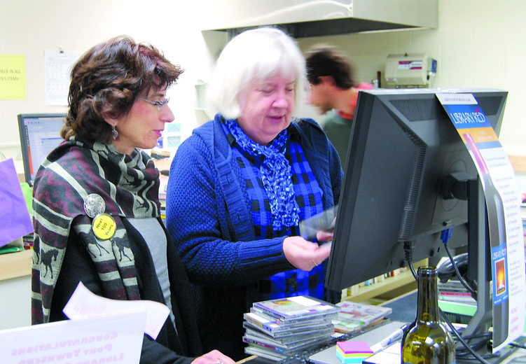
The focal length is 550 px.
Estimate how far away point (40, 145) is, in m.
2.395
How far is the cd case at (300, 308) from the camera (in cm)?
121.8
